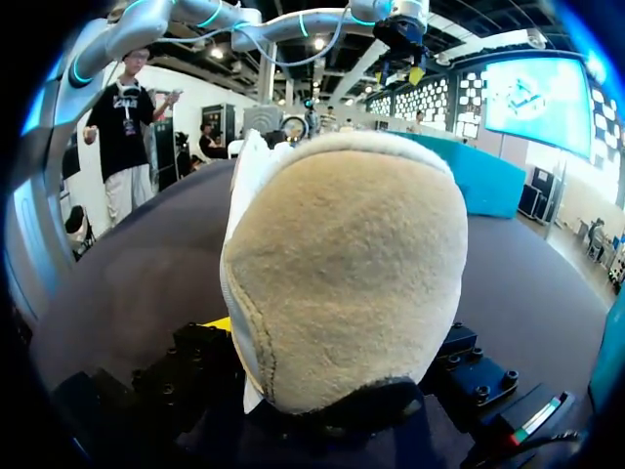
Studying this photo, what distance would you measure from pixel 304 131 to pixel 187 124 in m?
2.434

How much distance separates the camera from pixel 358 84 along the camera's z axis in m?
4.921

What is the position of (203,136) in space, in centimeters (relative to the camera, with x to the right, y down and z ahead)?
(-269.2, -228.8, 351.8)

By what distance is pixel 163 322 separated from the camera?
11.3cm

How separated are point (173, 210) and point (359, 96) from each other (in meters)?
6.625

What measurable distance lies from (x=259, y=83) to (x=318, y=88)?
1793 mm

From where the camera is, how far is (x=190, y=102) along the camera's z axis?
2772 millimetres

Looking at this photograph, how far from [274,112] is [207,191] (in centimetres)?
283.1

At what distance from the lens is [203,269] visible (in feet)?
0.571

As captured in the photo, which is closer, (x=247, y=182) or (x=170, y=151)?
(x=247, y=182)

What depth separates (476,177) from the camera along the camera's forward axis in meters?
0.317

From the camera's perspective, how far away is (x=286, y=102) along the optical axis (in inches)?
188.85

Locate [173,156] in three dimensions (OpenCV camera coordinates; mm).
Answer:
(-2208, -1208, 2189)

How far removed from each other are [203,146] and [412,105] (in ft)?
19.493

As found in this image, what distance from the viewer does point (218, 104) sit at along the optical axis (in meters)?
3.546

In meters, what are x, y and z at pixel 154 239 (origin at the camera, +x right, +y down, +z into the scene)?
(-0.233, -0.001, 0.208)

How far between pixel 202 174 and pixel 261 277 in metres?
0.645

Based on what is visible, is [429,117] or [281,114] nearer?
[281,114]

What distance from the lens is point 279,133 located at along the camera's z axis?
2296mm

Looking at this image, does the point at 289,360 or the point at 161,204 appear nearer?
the point at 289,360

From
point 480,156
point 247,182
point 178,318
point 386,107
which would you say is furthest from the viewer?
point 386,107

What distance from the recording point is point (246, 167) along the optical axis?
0.093 m

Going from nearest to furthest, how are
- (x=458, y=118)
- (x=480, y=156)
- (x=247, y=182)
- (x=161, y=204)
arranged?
(x=247, y=182)
(x=480, y=156)
(x=161, y=204)
(x=458, y=118)
